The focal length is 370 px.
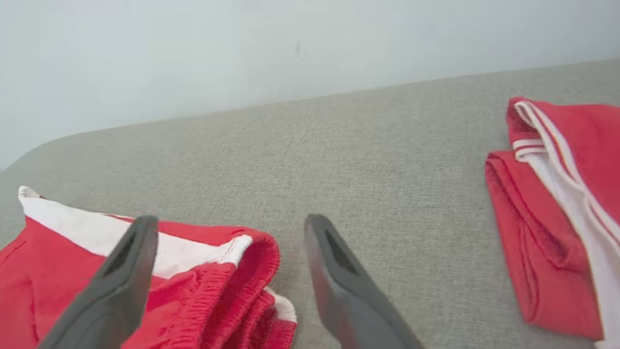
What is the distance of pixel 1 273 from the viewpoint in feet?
0.868

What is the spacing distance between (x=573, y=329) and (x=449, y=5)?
0.419 metres

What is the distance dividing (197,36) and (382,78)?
0.943 ft

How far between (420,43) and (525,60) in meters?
0.125

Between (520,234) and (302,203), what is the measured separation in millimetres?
126

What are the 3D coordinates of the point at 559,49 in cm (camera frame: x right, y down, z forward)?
(29.3, -14.8, 49.6)

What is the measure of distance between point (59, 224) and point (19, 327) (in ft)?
0.296

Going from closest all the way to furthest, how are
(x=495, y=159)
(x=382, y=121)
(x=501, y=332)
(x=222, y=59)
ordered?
(x=501, y=332)
(x=495, y=159)
(x=382, y=121)
(x=222, y=59)

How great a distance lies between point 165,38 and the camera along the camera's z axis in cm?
58.6

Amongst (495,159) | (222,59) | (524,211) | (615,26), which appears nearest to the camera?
(524,211)

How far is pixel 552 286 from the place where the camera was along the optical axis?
18.0 centimetres

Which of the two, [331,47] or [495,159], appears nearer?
[495,159]

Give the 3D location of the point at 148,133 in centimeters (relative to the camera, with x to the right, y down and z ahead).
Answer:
(-19.9, -5.2, 44.0)

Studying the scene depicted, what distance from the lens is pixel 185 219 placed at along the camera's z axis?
0.930 ft

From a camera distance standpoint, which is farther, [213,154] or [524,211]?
[213,154]

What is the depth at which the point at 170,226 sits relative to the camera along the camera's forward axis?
0.849 feet

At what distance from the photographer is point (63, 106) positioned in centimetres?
73.2

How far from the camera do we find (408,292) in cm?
20.2

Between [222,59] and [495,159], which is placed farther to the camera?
[222,59]

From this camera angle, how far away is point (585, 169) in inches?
8.30

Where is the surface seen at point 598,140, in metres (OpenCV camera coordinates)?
(0.150, -0.017, 0.220)

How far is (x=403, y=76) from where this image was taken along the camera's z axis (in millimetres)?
555

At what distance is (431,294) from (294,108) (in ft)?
0.839
